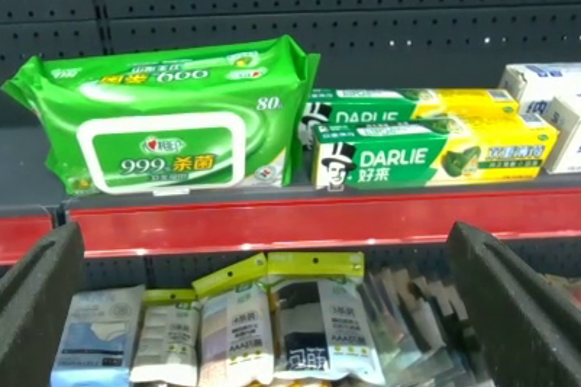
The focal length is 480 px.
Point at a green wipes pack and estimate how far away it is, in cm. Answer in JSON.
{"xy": [171, 119], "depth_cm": 32.3}
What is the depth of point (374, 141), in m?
0.377
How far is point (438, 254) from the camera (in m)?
0.880
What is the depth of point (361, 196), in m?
0.403
